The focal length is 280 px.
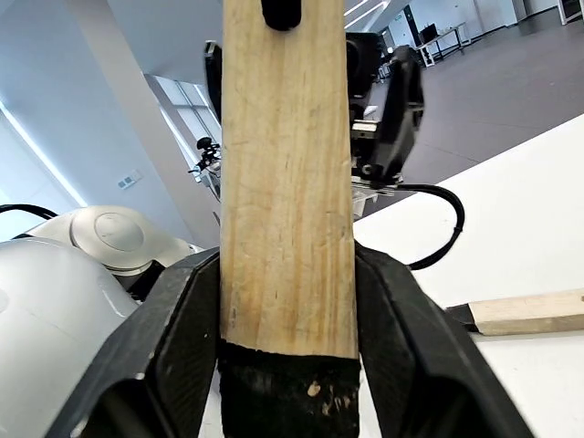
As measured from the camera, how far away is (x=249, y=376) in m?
0.08

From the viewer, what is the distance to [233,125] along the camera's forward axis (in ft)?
0.29

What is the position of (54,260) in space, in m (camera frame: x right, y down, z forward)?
(-0.171, 0.018, 0.202)

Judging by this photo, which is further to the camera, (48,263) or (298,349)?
(48,263)

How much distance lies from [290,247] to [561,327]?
0.33 meters

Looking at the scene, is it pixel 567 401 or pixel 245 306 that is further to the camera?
pixel 567 401

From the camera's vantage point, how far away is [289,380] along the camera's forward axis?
0.253 feet

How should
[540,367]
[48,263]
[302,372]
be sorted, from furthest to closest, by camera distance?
1. [540,367]
2. [48,263]
3. [302,372]

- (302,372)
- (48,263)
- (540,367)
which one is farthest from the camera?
(540,367)

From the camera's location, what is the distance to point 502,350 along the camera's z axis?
28.2cm

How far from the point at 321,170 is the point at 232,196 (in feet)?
0.09

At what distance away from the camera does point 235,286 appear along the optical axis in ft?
0.27

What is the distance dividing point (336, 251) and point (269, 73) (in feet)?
0.19

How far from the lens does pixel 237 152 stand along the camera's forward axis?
0.09m

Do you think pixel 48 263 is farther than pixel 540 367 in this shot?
No

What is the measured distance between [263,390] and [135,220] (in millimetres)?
240

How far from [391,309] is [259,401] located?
46mm

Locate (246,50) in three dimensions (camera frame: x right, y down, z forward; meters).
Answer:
(-0.014, -0.058, 0.087)

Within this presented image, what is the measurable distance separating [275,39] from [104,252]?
0.22m

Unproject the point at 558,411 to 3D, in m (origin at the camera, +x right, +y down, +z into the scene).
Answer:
(0.217, 0.142, 0.217)

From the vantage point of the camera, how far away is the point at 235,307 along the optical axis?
8.1 centimetres

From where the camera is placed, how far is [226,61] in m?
0.09

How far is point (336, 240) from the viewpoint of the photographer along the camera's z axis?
8.1 cm
